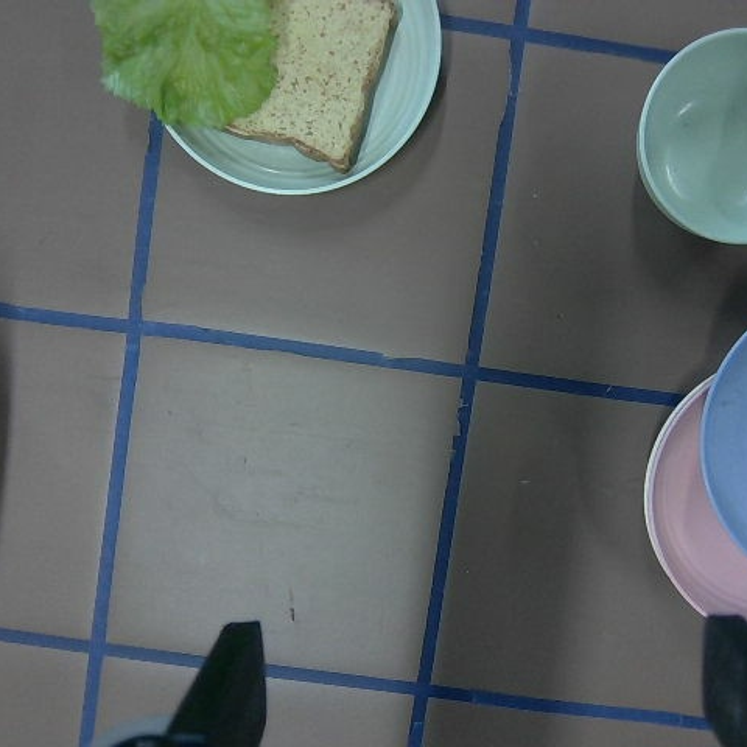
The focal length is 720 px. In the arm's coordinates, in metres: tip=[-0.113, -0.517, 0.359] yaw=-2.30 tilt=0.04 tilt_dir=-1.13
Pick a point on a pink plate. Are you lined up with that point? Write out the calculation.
Pink plate: at (708, 543)
Going straight down, the gripper lands at: (432, 422)
Error right in the image ≈ 0.201 m
Error up in the image ≈ -0.091 m
Image right, in the arm's axes = (cos(yaw), sin(yaw)) = (cos(-2.30), sin(-2.30)) = (-0.666, -0.746)
Image up, in the arm's axes = (-sin(yaw), cos(yaw)) = (0.746, -0.666)
Move = error right × image right + error up × image up = 0.201 × (-0.666, -0.746) + (-0.091) × (0.746, -0.666) = (-0.202, -0.089) m
Target = tip + move = (-0.113, -0.517) + (-0.202, -0.089) = (-0.315, -0.606) m
Distance to move = √((-0.202)² + (-0.089)²) = 0.221 m
Lined up (within 0.02 m)? 0.221 ≥ 0.02, so no
